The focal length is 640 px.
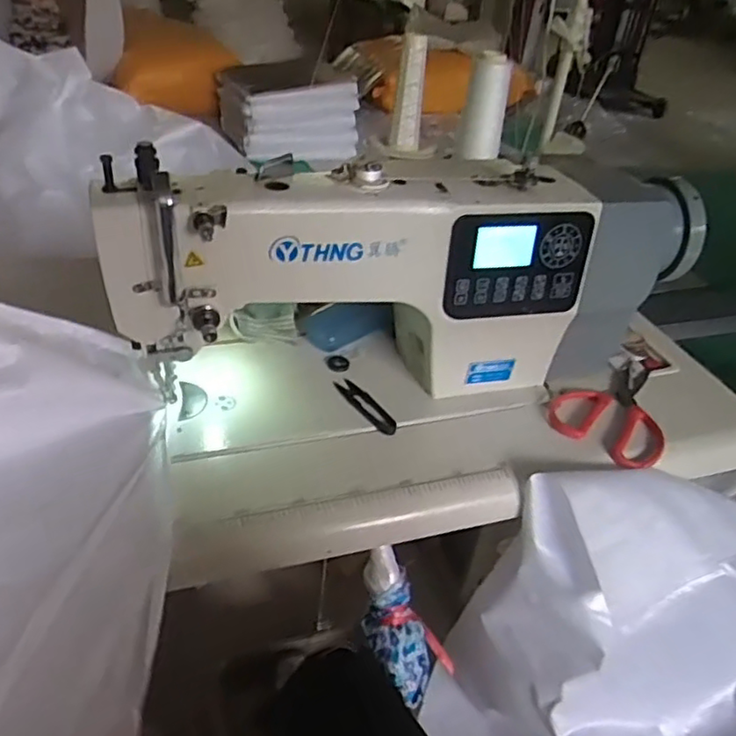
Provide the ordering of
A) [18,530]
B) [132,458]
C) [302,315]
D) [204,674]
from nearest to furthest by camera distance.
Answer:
[18,530] < [132,458] < [302,315] < [204,674]

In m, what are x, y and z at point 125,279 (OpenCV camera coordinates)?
(-0.202, -0.073, 0.533)

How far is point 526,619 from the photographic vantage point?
0.673m

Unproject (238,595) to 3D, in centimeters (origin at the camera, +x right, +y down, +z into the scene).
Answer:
(-25.7, 45.1, 127.5)

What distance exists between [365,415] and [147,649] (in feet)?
0.974

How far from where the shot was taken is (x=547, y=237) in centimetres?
62.2

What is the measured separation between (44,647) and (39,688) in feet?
0.080

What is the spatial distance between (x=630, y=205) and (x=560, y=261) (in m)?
0.140

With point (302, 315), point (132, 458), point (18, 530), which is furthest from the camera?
point (302, 315)

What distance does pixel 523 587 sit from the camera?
65.5 cm

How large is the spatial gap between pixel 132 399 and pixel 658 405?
25.21 inches

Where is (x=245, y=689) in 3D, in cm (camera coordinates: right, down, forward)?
(-20.6, 54.2, 108.1)

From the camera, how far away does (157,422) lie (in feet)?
2.048

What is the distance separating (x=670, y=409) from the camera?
0.819 m

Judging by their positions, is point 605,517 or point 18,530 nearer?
point 18,530

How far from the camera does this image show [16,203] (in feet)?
3.657

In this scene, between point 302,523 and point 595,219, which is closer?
point 302,523

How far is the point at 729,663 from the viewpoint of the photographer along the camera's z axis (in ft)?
2.370

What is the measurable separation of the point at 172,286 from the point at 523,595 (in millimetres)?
459

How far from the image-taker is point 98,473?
55.3cm

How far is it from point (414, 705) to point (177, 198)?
58.4cm

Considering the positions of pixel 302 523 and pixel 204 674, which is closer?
pixel 302 523

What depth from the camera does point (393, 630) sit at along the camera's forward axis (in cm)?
74.0
